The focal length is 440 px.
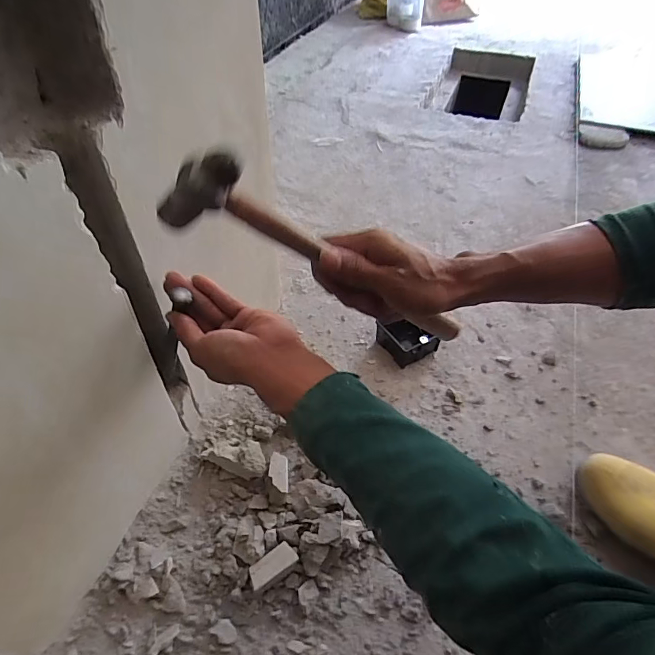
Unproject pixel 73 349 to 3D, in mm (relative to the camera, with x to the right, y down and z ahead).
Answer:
(-207, 18, 356)

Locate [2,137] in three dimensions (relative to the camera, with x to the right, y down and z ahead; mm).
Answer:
(-217, -127, 292)

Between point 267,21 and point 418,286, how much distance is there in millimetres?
1832

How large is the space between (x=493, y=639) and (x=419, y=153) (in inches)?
43.24

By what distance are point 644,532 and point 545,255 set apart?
346 mm

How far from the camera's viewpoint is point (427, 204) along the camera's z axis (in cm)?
98.2

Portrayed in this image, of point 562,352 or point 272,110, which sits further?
point 272,110

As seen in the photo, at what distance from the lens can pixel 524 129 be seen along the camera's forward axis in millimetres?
1244

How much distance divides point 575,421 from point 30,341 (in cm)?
65.2

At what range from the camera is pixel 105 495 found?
1.483 feet

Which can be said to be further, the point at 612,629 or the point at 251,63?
the point at 251,63

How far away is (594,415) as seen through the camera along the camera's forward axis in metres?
0.623

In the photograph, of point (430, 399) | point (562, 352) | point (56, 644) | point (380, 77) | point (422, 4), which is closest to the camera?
point (56, 644)

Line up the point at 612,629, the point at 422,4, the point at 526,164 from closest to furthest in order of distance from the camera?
the point at 612,629 → the point at 526,164 → the point at 422,4

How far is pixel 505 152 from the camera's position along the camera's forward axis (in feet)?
3.798

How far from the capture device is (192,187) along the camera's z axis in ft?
0.925

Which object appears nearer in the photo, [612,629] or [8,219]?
[612,629]

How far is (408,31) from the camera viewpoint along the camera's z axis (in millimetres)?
1886

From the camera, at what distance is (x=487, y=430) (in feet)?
1.976

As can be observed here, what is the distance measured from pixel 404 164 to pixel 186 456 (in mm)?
874

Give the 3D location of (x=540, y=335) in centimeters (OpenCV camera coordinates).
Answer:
(35.2, 1.4, 72.0)

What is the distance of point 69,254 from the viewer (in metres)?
0.318

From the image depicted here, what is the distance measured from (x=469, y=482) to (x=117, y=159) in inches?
13.68
